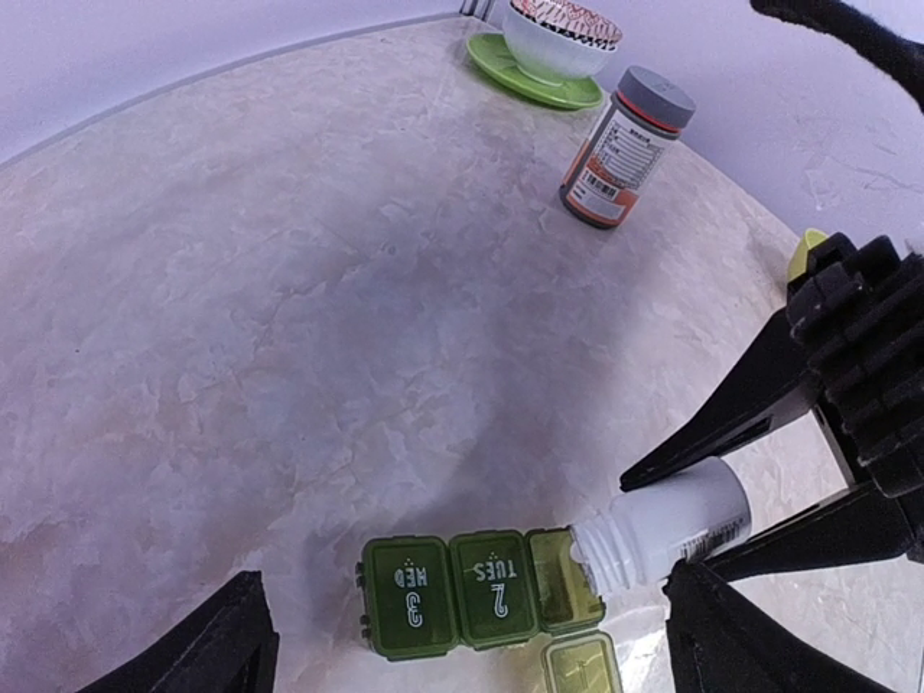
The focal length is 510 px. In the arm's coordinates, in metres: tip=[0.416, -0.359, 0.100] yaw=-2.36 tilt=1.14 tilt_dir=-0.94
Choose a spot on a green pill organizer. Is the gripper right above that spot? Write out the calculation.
Green pill organizer: pixel (485, 591)
Spot straight below the gripper: (406, 630)
Offset right in the image ~ 0.026 m
Offset up in the image ~ 0.015 m
Image right, in the arm's axes = (cos(yaw), sin(yaw)) = (cos(-2.36), sin(-2.36)) = (-0.710, -0.704)
Image up, in the arm's axes = (-sin(yaw), cos(yaw)) = (0.704, -0.710)
Move = offset right * image right + offset up * image up = 0.026 * (-0.710, -0.704) + 0.015 * (0.704, -0.710) = (-0.008, -0.029) m
New position = tip + move = (0.416, -0.359) + (-0.008, -0.029) = (0.408, -0.388) m
Distance to move = sqrt((-0.008)**2 + (-0.029)**2) = 0.030 m
Lined up (within 0.02 m)? 0.030 >= 0.02, so no
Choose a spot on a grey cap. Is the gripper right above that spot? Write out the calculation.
Grey cap: pixel (646, 90)
Spot straight below the gripper: (406, 630)
Offset right in the image ~ 0.111 m
Offset up in the image ~ 0.267 m
Image right, in the arm's axes = (cos(yaw), sin(yaw)) = (cos(-2.36), sin(-2.36)) = (-0.710, -0.704)
Image up, in the arm's axes = (-sin(yaw), cos(yaw)) = (0.704, -0.710)
Move = offset right * image right + offset up * image up = 0.111 * (-0.710, -0.704) + 0.267 * (0.704, -0.710) = (0.109, -0.268) m
New position = tip + move = (0.416, -0.359) + (0.109, -0.268) = (0.525, -0.627) m
Distance to move = sqrt(0.109**2 + (-0.268)**2) = 0.289 m
Lined up (within 0.02 m)? 0.289 >= 0.02, so no
